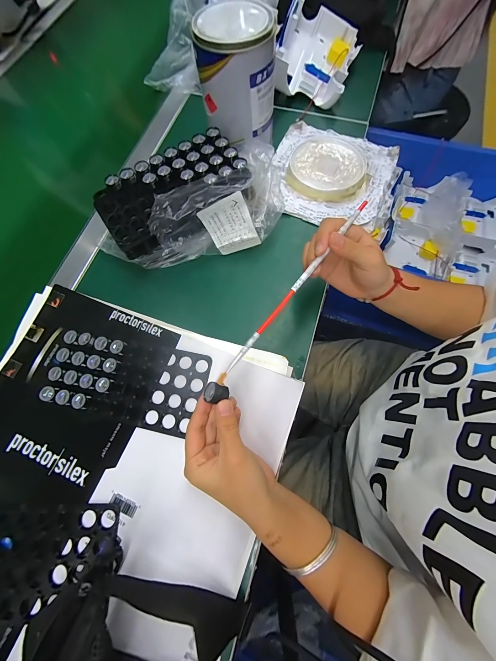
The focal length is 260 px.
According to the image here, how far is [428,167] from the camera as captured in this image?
0.705m

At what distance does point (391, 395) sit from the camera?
1.105 ft

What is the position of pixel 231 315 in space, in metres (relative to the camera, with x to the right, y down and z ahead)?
(-0.022, -0.021, 0.364)

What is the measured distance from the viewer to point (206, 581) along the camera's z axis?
0.261m

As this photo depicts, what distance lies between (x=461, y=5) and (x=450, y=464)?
37.12 inches

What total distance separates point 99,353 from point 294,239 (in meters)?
0.314

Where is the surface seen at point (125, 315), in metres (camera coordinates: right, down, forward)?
(-0.167, -0.020, 0.359)

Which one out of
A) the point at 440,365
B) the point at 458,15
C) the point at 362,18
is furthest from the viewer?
the point at 458,15

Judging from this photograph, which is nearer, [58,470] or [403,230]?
[58,470]

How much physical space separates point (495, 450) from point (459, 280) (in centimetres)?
55.0

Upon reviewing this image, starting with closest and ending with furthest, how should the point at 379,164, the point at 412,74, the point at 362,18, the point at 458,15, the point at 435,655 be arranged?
the point at 435,655, the point at 379,164, the point at 362,18, the point at 458,15, the point at 412,74

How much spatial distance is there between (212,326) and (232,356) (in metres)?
0.055

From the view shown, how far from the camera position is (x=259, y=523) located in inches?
9.41

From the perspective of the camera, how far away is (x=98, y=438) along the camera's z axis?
313 millimetres

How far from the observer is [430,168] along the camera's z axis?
0.706 meters

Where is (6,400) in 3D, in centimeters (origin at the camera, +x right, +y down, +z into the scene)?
(-30.3, 8.7, 33.0)

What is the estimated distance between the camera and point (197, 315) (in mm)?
364

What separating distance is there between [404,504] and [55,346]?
436 millimetres

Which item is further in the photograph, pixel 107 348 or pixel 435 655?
pixel 107 348

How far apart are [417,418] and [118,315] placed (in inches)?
15.25

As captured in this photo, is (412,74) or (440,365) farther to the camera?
(412,74)

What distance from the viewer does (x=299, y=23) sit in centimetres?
50.8

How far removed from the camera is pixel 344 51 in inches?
19.60
